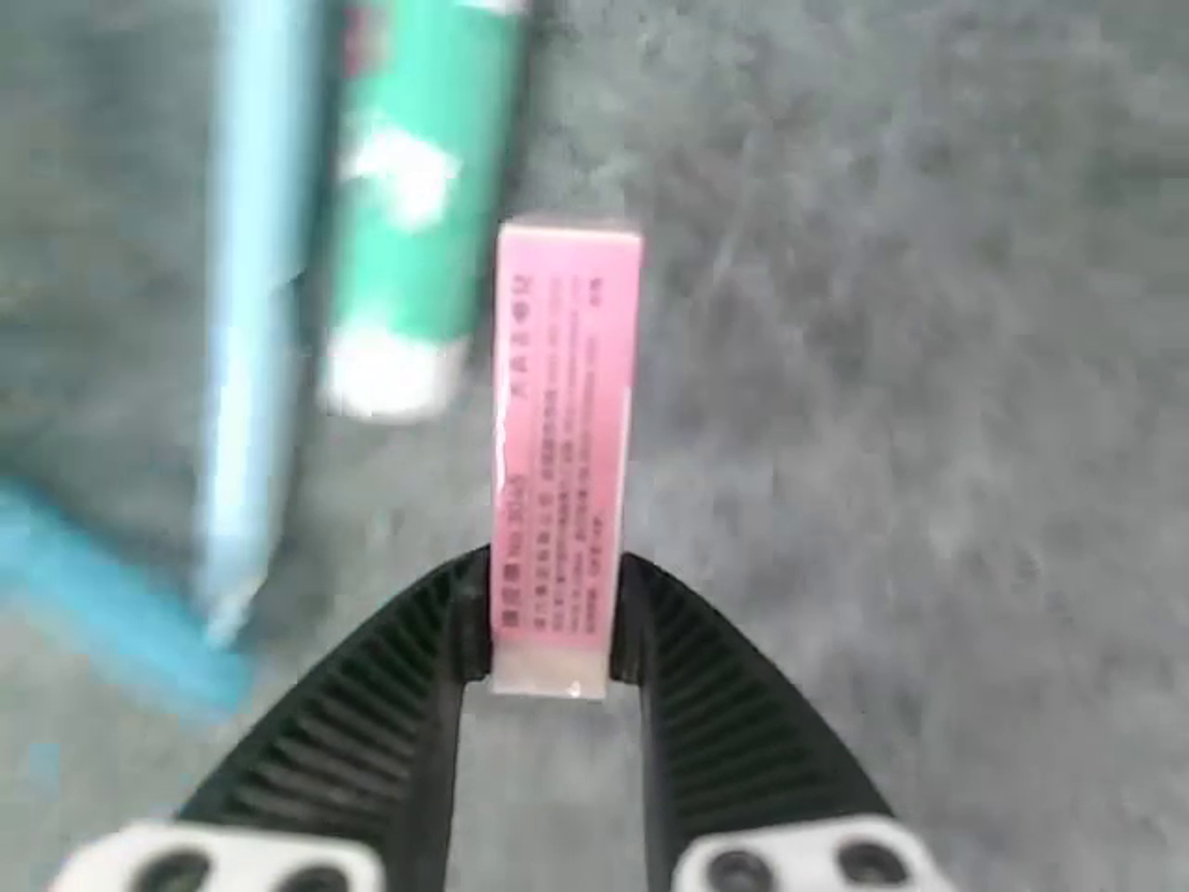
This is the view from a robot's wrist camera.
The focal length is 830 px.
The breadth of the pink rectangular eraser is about 0.017 m.
